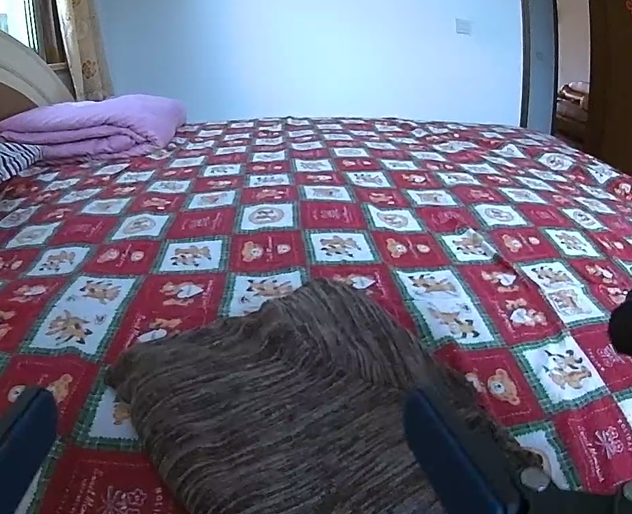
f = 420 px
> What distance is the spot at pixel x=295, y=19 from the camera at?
78.2 inches
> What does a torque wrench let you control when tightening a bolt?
How much torque is applied
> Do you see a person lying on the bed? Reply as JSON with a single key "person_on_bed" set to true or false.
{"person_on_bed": false}
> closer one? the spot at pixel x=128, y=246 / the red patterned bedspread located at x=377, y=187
the spot at pixel x=128, y=246
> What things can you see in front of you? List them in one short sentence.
I can see a bed with a checkered cover, a brown streaked cloth, a folded purple quilt, part of a headboard, a curtain, a window and a wall switch.
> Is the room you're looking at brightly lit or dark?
Brightly lit
